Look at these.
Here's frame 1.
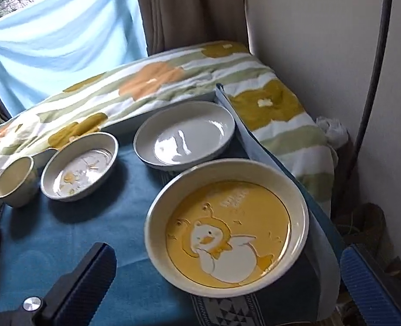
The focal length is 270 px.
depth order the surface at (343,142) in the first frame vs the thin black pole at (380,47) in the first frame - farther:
The surface at (343,142) in the first frame
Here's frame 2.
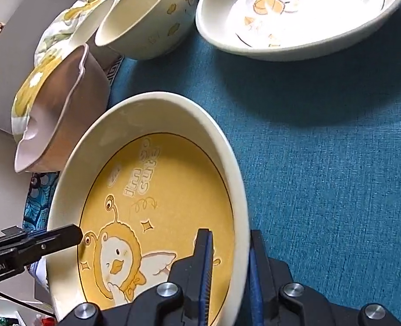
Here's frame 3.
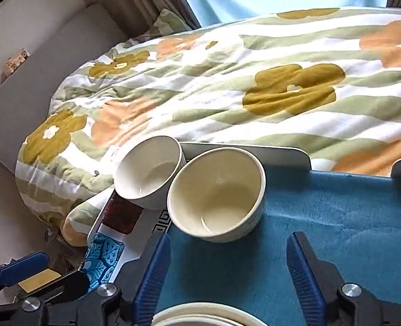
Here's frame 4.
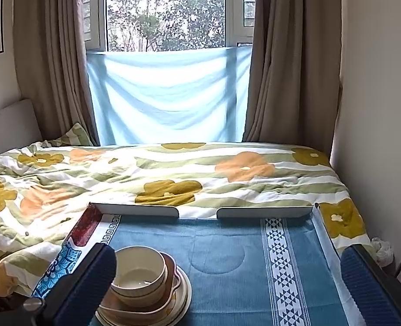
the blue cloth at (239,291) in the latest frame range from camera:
477 mm
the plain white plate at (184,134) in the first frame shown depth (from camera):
486 mm
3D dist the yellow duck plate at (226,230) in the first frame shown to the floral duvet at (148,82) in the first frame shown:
910 mm
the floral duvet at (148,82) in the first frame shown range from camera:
1086 mm
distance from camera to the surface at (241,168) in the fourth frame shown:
1293 mm
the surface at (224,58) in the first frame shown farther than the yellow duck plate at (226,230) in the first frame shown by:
777 mm
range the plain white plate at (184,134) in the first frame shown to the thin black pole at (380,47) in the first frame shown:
380 mm
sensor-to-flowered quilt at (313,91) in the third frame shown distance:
637 mm
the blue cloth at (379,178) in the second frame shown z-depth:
109 mm
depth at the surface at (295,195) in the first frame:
307 mm
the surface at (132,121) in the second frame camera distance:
193 mm
